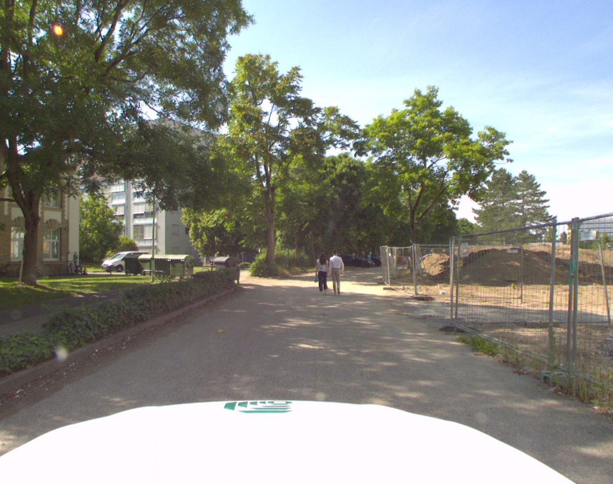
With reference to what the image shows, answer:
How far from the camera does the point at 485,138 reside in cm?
2377

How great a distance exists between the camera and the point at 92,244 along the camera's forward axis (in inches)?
1689

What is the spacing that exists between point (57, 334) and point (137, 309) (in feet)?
7.60

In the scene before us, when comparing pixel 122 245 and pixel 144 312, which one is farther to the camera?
pixel 122 245

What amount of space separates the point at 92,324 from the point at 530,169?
87.5 metres

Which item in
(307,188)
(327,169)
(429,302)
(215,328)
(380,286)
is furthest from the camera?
(327,169)

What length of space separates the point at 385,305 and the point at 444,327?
14.2 ft

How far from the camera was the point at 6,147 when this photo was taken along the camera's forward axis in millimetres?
10342

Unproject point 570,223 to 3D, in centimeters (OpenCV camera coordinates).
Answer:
(314, -22, 555)

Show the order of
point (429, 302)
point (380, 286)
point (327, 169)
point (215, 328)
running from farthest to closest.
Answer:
point (327, 169)
point (380, 286)
point (429, 302)
point (215, 328)

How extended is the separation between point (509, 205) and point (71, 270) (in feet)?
243

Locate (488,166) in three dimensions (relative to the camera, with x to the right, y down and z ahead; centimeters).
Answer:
(1018, -425, 2558)

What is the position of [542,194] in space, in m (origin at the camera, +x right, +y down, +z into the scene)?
(40.63, -8.33, 79.85)

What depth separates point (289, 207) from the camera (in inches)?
1159

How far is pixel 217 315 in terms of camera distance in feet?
33.3

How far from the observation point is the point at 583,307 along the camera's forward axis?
13912mm

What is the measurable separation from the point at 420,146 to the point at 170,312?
75.5ft

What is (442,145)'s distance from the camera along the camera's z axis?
24529 millimetres

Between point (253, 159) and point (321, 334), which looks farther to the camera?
point (253, 159)

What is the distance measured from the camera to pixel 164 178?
9.18m

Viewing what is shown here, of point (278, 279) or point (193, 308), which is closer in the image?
point (193, 308)

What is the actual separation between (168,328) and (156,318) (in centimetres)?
64

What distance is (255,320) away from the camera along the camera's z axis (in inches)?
385
